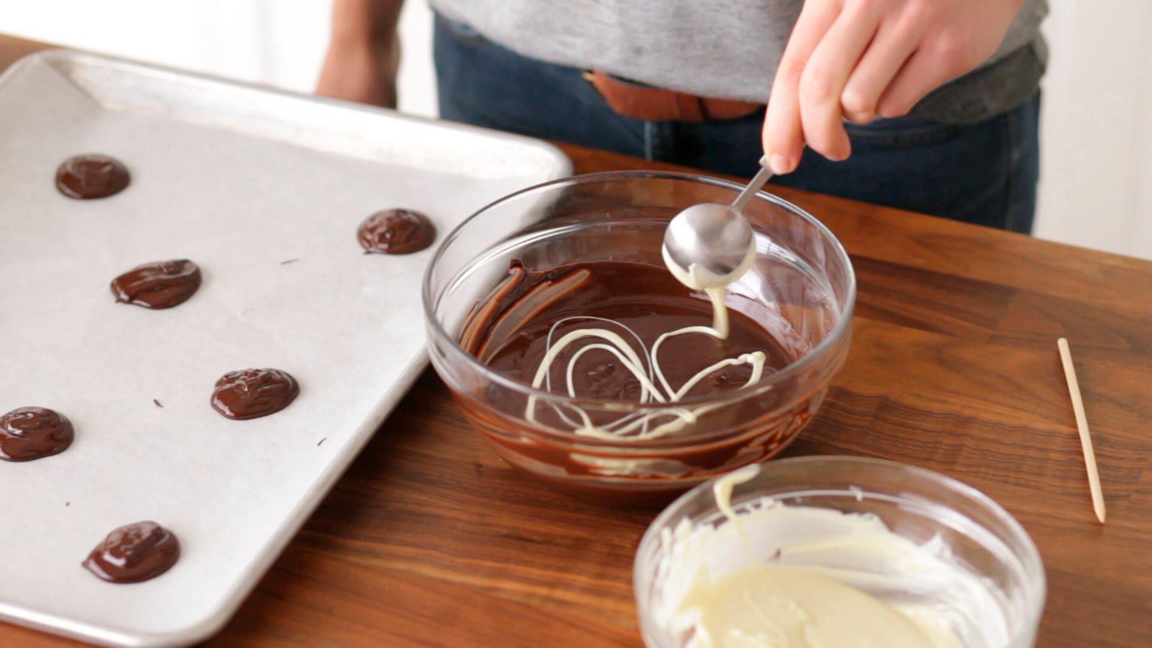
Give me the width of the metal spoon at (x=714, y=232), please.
3.8 centimetres
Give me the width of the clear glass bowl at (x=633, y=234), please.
21.2 centimetres
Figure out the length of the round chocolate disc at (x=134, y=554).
4.4 centimetres
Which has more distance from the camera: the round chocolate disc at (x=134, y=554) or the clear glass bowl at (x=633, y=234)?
the clear glass bowl
